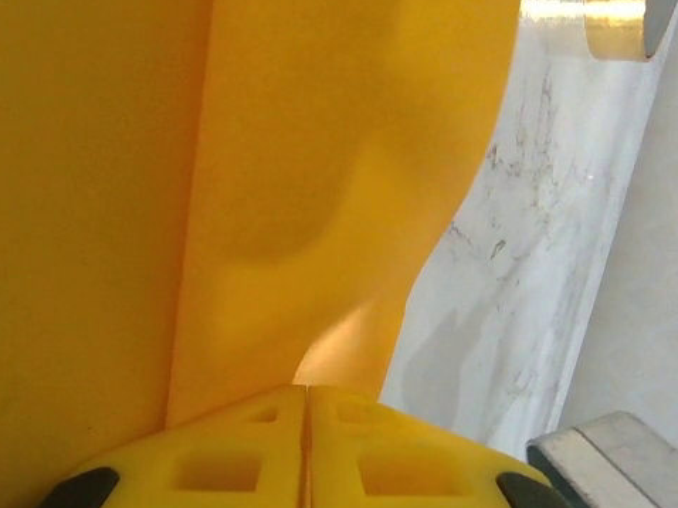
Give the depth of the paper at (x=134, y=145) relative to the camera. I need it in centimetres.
about 6 centimetres

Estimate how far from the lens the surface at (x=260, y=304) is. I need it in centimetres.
about 8 centimetres

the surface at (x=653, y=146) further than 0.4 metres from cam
yes

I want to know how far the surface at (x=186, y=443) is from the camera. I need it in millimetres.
about 70 millimetres

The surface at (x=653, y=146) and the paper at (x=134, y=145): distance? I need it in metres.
about 0.63 metres

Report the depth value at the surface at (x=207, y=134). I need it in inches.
about 3 inches

